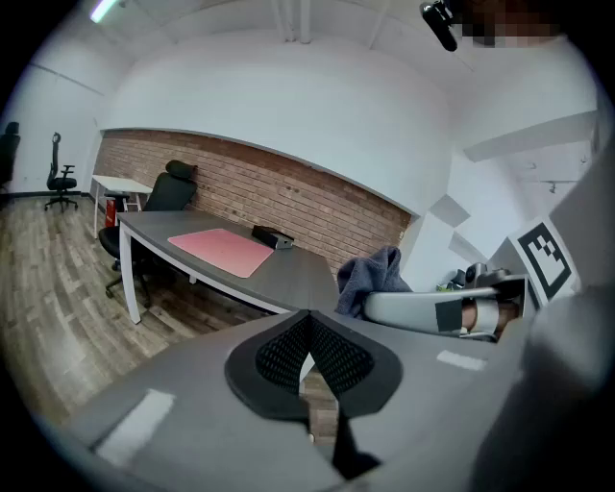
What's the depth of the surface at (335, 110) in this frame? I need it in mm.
902 millimeters
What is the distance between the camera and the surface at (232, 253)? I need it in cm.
63.7 centimeters
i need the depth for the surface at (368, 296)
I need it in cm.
12.0 centimeters
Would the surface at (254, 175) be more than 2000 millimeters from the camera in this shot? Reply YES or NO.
NO
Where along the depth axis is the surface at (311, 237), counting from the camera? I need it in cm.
124.4 centimeters
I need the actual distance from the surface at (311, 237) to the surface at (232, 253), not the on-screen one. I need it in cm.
72.6 centimeters
